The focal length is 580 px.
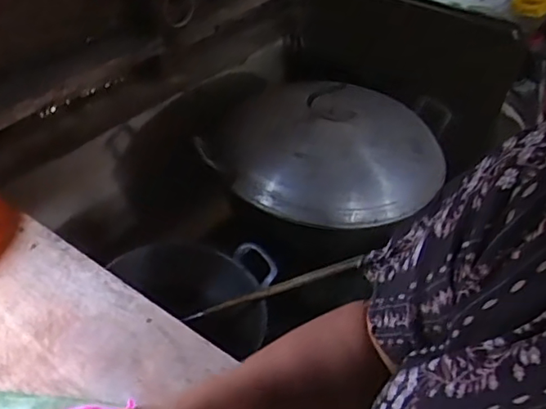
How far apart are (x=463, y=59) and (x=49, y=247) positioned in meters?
0.938

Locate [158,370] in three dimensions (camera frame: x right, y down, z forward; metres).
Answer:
(-0.122, 0.175, 0.610)

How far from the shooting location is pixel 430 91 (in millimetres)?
1306

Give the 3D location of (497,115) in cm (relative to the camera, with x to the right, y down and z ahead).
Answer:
(53.3, -21.1, 136.8)

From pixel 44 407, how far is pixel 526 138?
512 mm

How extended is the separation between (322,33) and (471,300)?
108.7 cm

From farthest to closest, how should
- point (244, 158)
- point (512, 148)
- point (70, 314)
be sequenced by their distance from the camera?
1. point (244, 158)
2. point (70, 314)
3. point (512, 148)

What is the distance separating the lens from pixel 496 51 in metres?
1.240

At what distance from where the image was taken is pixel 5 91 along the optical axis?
114.6 centimetres

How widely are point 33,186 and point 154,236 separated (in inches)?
11.72

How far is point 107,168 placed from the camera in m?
1.203

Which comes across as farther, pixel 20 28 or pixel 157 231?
pixel 157 231

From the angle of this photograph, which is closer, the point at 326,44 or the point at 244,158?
the point at 244,158

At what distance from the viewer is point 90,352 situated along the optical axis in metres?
0.617

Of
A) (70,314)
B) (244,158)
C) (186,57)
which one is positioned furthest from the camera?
(186,57)

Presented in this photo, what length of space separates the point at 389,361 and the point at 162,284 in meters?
0.694

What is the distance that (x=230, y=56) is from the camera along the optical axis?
55.84 inches

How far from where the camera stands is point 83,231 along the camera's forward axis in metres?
1.242

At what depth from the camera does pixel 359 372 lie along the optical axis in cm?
45.6

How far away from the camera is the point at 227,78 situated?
4.342 ft

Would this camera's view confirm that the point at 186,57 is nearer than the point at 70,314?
No

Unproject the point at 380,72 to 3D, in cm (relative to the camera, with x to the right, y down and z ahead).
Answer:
(24.1, -29.6, 129.3)

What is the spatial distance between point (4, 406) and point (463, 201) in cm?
48.7
